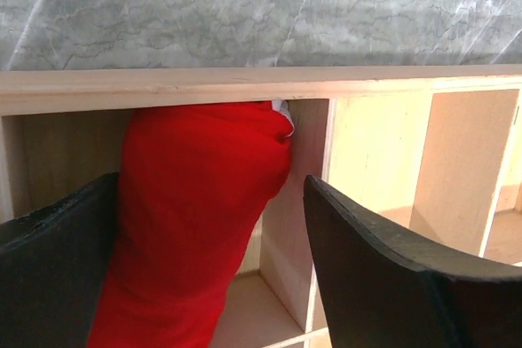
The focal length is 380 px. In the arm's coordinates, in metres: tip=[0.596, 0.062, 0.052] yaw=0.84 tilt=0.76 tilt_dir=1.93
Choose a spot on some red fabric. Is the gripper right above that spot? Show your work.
Red fabric: pixel (205, 161)
Going straight down, the gripper lands at: (211, 182)
Offset right in the image ~ -0.011 m
Offset up in the image ~ 0.017 m
Image right, in the arm's axes = (cos(yaw), sin(yaw)) = (cos(0.84), sin(0.84)) = (0.667, 0.745)
Image up, in the arm's axes = (-sin(yaw), cos(yaw)) = (-0.745, 0.667)
Move = offset right * image right + offset up * image up = -0.011 * (0.667, 0.745) + 0.017 * (-0.745, 0.667) = (-0.020, 0.003) m
Target = tip + move = (0.596, 0.062) + (-0.020, 0.003) = (0.576, 0.065) m
Distance to move = sqrt((-0.020)**2 + 0.003**2) = 0.02022 m
Lined up (within 0.02 m)? 0.02022 >= 0.02, so no
